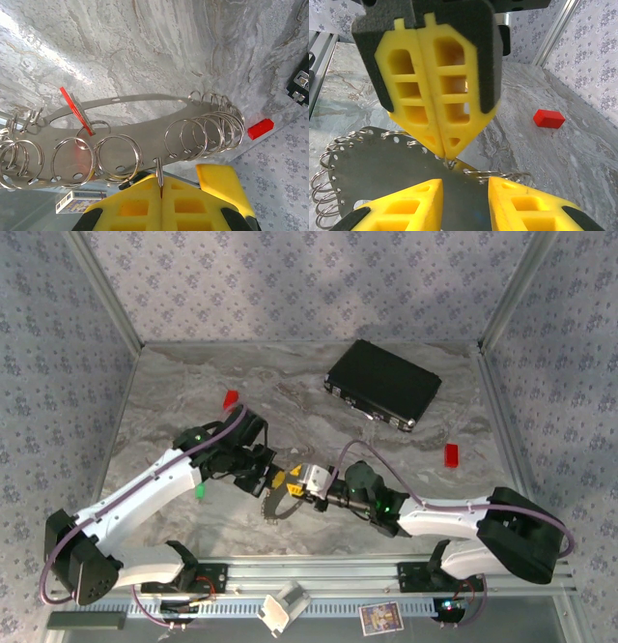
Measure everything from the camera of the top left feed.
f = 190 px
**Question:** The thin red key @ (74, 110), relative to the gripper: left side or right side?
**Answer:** left

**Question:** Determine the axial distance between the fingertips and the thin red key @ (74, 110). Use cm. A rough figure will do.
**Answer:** 15

